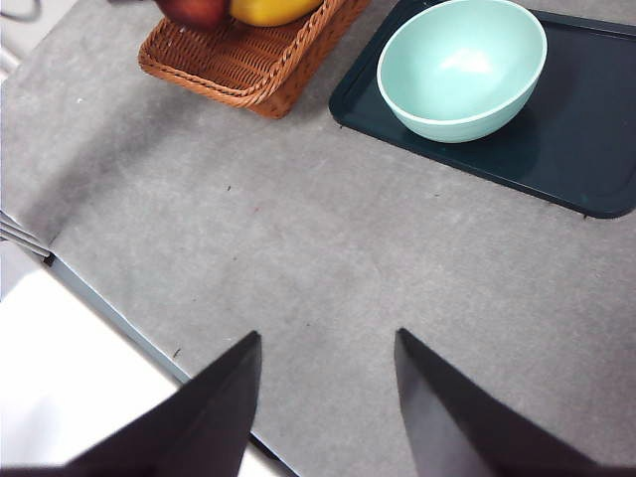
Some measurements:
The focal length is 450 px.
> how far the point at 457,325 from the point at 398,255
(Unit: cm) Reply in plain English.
The straight-line distance between the point at 457,325 and the point at 398,255 is 6.8 cm.
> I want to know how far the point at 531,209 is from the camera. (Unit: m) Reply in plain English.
The point at 531,209 sits 0.326 m from the camera.
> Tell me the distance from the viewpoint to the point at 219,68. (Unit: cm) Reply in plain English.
From the lens, the point at 219,68 is about 50.3 cm away.
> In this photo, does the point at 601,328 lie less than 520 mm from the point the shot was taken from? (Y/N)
Y
